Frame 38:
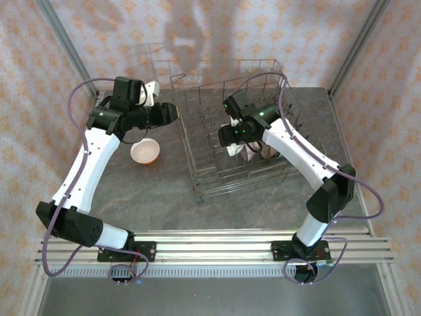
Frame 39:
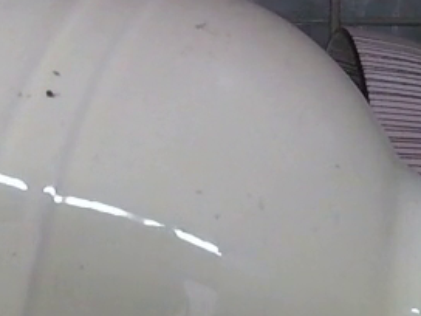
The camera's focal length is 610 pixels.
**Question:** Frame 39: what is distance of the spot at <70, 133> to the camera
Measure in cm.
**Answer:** about 6.6 centimeters

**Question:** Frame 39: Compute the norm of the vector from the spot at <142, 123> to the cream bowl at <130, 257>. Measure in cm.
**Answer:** about 1.5 centimeters

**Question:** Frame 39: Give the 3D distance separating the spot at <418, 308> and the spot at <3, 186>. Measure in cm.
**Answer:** about 5.2 centimeters

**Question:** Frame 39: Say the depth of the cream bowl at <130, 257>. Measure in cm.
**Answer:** about 6.4 centimeters

